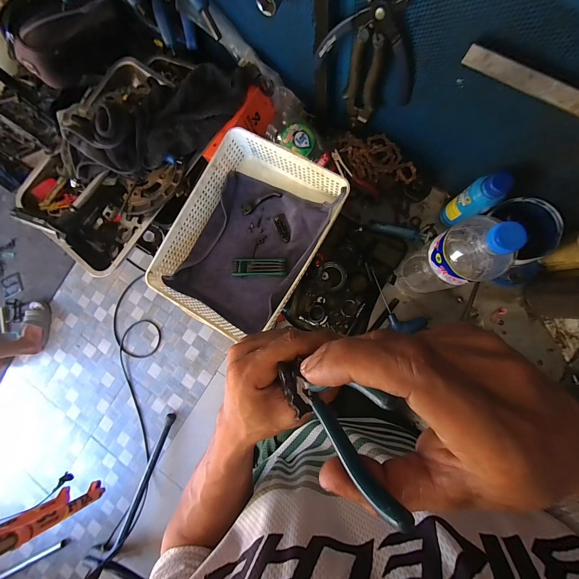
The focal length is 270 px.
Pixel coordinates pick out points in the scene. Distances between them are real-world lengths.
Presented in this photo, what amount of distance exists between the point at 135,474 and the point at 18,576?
0.830m

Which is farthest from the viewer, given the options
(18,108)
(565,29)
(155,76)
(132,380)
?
(132,380)

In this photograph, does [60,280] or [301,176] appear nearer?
[301,176]

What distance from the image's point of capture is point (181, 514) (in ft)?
0.983

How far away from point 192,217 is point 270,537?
0.477 meters

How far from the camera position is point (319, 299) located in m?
0.541

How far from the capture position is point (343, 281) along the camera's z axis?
528 millimetres

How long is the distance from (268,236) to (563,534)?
50.8 centimetres

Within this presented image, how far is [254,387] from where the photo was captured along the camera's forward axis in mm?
199

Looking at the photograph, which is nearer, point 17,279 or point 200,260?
point 200,260

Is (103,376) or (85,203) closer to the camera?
(85,203)

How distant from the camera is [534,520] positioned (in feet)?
0.725

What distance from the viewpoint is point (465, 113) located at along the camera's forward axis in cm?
37.1

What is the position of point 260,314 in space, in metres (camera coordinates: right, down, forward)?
(-0.057, 0.048, 0.523)

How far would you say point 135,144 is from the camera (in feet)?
1.509

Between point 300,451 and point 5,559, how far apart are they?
212.5 centimetres

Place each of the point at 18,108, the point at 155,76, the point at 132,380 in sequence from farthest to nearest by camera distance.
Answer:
the point at 132,380
the point at 155,76
the point at 18,108

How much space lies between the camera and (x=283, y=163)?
0.501 meters

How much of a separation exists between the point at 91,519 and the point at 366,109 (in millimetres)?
2127

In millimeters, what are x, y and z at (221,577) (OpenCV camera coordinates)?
(-56, 238, 220)

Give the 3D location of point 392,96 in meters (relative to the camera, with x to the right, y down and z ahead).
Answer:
(0.156, -0.293, 0.405)

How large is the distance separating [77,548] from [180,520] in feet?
6.038

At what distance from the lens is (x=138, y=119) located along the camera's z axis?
0.461 metres
